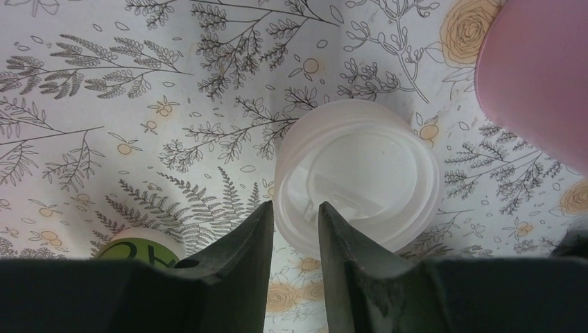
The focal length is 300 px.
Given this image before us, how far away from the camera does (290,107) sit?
19.2 cm

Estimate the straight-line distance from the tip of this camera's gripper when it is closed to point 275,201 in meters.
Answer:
0.021

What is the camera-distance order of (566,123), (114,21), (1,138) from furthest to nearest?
(1,138), (114,21), (566,123)

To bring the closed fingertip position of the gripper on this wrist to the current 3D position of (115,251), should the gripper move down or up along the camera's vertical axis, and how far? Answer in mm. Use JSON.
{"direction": "down", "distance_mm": 39}

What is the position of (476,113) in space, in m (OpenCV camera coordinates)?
(0.121, -0.038, 0.201)

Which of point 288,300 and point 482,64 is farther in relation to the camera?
point 288,300

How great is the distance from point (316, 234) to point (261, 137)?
0.073m

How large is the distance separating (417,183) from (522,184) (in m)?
0.126

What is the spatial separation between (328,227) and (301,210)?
6.7 cm

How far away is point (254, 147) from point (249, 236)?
115 mm

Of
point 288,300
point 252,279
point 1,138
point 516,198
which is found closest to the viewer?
point 252,279

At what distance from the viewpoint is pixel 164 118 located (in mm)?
191

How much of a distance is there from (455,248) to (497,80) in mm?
158

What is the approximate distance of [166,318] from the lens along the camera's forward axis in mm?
37

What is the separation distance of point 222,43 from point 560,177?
0.881ft

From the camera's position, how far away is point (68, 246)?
0.241 meters

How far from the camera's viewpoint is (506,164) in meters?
0.224

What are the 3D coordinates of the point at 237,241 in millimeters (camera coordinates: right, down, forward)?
(-18, 22, 92)

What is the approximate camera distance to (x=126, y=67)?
0.571 ft

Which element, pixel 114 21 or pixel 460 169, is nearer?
pixel 114 21

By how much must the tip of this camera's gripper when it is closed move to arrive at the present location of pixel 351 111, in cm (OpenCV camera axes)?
(3.0, -4.9, 1.0)

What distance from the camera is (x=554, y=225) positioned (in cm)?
25.9

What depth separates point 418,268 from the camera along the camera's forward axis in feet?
0.112

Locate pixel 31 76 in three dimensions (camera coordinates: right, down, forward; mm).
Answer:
(-155, -55, 173)

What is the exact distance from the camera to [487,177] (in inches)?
9.00

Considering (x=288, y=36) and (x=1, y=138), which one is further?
(x=1, y=138)

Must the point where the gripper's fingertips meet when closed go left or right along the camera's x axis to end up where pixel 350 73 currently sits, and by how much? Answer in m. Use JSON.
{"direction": "right", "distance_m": 0.034}
